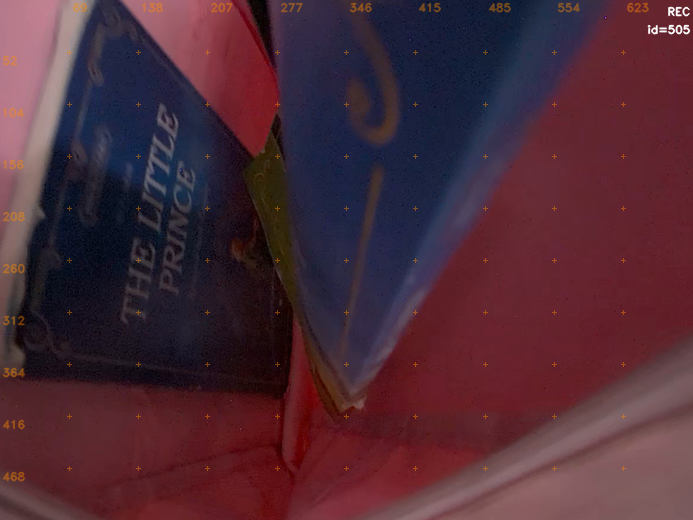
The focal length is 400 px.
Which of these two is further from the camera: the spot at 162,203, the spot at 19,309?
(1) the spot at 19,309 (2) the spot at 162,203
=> 2
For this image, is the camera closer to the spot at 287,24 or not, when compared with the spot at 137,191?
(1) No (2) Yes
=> 2
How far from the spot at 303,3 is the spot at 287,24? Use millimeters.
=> 5 millimetres
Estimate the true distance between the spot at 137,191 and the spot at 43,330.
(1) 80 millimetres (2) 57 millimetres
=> 2
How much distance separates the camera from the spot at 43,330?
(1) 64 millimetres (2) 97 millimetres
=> 2
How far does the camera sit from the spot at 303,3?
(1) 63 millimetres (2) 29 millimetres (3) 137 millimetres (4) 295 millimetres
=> 1
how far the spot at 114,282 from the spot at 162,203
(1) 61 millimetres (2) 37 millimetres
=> 2
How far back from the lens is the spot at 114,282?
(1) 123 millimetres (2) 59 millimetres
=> 1
